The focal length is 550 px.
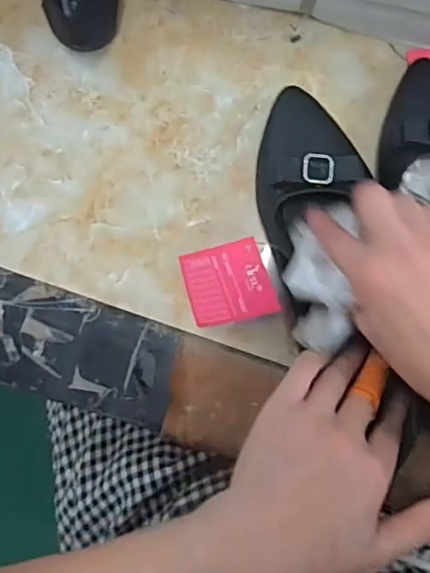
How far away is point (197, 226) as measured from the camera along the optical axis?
1.394 ft

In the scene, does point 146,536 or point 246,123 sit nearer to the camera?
point 146,536

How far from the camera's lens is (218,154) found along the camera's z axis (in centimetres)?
42.2

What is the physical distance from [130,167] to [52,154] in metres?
0.07

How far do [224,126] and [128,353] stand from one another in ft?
0.63

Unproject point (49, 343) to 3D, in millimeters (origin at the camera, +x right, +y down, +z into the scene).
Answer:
(-127, 40, 448)

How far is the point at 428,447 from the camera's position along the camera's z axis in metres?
0.42

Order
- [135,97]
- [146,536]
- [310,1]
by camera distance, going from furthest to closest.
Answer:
[135,97], [310,1], [146,536]

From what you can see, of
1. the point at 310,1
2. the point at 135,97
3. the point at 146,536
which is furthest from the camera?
the point at 135,97

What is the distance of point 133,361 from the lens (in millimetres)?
442

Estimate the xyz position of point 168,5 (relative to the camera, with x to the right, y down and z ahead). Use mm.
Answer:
(-39, -234, 426)

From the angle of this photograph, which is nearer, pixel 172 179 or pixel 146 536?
pixel 146 536

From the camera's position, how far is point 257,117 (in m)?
0.42

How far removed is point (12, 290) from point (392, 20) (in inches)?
14.48

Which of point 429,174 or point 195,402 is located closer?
point 429,174

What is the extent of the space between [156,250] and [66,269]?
71 millimetres

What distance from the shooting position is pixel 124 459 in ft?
1.73

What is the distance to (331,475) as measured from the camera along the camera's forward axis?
0.31m

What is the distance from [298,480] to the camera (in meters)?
0.31

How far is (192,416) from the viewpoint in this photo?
1.432ft

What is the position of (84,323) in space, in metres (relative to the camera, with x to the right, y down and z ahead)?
(-0.101, 0.025, 0.446)

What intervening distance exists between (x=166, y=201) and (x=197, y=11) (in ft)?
0.53

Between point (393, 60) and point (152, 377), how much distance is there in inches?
12.16
